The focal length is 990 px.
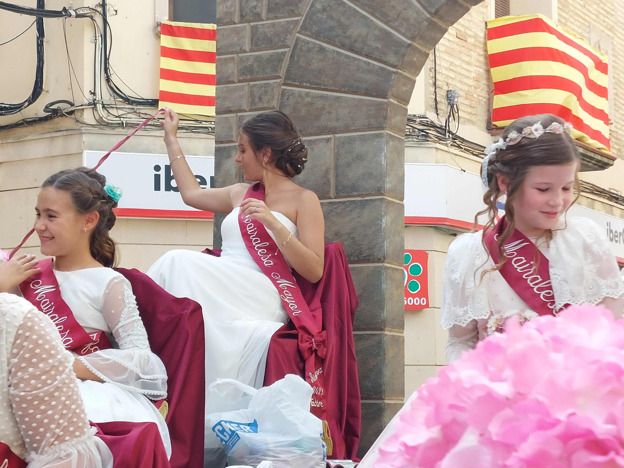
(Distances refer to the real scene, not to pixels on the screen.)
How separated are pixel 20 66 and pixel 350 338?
19.2 ft

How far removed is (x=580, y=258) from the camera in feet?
8.34

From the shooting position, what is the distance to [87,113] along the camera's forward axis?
8.64m

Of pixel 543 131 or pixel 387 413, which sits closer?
pixel 543 131

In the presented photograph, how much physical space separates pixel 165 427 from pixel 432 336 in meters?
6.38

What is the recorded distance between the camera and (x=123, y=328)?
3.09 m

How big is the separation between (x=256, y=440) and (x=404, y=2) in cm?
234

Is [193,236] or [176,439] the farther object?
[193,236]

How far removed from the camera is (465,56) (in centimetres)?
980

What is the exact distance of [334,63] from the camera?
4798 millimetres

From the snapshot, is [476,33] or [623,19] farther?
[623,19]

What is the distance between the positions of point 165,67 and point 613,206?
5734 mm

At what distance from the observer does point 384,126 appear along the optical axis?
4.71 m

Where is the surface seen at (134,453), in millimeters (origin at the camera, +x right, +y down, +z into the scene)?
(-374, 463, 2068)

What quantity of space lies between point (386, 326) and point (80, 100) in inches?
194

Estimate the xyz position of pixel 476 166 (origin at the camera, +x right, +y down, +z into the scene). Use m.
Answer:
(1.61, -0.66, 9.69)

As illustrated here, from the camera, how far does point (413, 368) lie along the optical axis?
9.05m

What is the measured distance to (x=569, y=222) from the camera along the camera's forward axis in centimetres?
262

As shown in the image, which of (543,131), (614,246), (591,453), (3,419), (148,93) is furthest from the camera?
(614,246)

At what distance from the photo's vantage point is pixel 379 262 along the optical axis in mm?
4650

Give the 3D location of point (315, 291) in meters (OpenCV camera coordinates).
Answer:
(0.01, 0.24, 4.15)

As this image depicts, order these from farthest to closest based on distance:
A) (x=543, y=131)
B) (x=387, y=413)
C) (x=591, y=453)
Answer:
(x=387, y=413) → (x=543, y=131) → (x=591, y=453)

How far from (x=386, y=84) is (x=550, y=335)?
3972 mm
